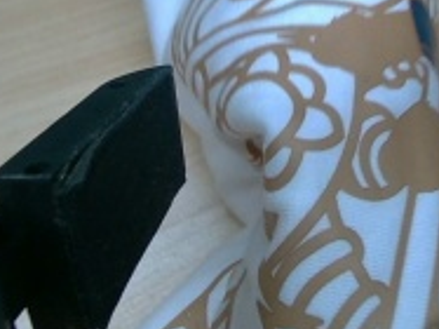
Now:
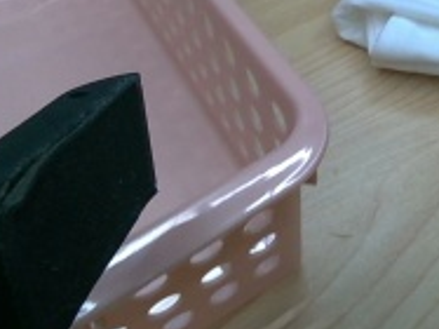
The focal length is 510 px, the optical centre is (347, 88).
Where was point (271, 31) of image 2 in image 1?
out of view
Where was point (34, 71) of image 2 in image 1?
out of view
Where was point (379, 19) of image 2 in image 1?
out of view
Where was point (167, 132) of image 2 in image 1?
out of view
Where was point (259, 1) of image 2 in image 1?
out of view
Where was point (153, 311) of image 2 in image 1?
out of view
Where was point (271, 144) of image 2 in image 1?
out of view
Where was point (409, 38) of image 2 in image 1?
out of view
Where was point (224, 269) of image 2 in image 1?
out of view
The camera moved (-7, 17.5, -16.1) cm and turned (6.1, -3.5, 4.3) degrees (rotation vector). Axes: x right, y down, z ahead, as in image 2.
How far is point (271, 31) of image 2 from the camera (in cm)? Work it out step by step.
Same point in image 1: out of view, so can't triangulate
Estimated depth ~ 26.2 cm
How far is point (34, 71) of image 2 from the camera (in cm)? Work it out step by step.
Same point in image 1: out of view, so can't triangulate
Estimated depth ~ 23.9 cm
